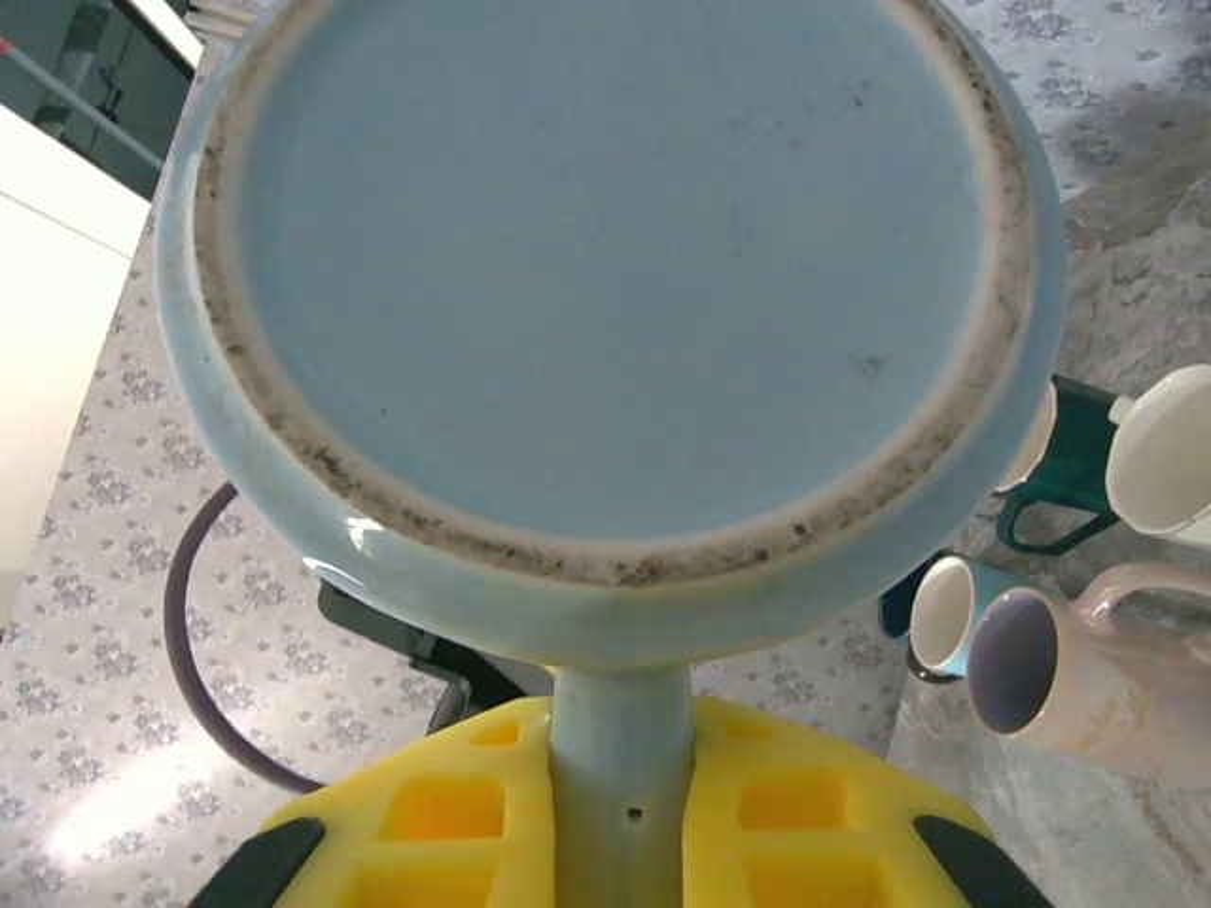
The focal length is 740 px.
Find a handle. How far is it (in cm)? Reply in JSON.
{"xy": [621, 757], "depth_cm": 7.1}
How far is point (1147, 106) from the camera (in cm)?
56.7
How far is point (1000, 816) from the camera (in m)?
0.563
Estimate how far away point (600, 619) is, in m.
0.067
